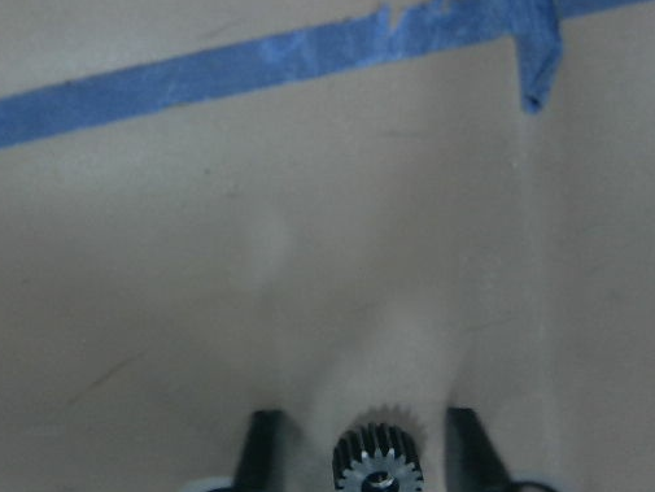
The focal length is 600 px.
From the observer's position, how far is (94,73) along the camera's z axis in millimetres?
122

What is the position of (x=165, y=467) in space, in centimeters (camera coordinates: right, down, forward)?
(-4.1, 5.7, 15.5)

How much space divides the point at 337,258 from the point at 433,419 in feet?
0.168

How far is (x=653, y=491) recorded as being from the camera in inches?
6.69

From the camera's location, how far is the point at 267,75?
124 millimetres

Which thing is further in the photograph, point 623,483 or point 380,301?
point 623,483

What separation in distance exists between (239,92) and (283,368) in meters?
0.066

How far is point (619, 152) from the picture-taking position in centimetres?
13.6

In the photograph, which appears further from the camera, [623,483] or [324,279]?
[623,483]

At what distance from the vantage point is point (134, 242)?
0.134m

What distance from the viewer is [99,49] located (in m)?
0.120

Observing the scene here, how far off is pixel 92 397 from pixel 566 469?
0.125 m

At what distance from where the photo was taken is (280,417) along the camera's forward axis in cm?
15.2

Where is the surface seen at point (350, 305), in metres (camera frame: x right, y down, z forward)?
(0.006, 0.014, 0.144)

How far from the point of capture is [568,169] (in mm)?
136

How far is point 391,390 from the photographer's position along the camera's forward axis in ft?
0.499

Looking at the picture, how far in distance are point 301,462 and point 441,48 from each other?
4.21 inches

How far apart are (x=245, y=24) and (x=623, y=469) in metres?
0.151

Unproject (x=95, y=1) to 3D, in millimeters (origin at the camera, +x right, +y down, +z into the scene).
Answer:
(-46, -48, 117)

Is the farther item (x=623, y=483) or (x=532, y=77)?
(x=623, y=483)

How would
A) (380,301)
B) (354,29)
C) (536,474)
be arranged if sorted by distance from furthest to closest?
1. (536,474)
2. (380,301)
3. (354,29)

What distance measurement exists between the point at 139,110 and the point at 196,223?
27 mm

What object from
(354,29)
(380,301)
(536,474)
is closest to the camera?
(354,29)
